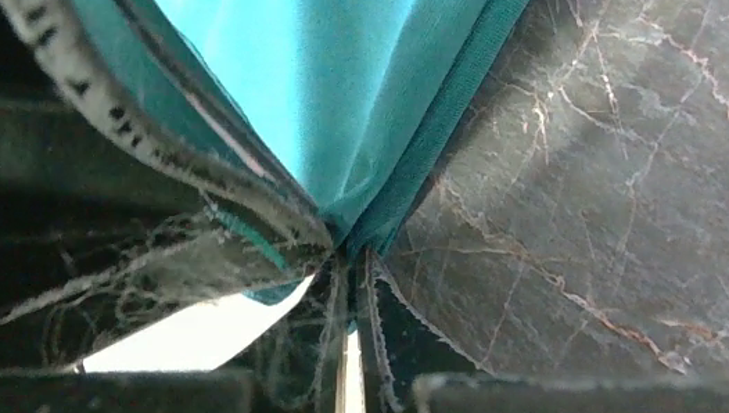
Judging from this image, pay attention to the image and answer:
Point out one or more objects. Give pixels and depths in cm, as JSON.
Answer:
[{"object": "napkin", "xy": [358, 17], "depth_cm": 15.8}]

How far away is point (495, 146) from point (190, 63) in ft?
0.226

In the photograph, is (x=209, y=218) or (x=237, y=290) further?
(x=237, y=290)

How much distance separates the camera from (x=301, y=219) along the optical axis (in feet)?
0.367

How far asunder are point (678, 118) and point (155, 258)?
9.3 centimetres

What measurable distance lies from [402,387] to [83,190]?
0.049 meters

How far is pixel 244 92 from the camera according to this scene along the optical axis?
0.194m

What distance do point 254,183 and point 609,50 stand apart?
0.072 meters

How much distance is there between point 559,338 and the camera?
0.119 meters

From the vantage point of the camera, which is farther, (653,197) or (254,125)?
(254,125)

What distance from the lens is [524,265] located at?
0.125 m

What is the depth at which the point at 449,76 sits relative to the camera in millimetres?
135

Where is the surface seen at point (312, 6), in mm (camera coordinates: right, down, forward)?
(-15, -57, 171)

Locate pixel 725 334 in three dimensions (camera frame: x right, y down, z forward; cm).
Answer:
(6.0, 2.1, 9.9)

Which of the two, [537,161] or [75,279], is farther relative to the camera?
[537,161]

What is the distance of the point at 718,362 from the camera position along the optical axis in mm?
100

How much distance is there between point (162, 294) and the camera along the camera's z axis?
0.106m

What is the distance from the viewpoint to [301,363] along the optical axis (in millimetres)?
80
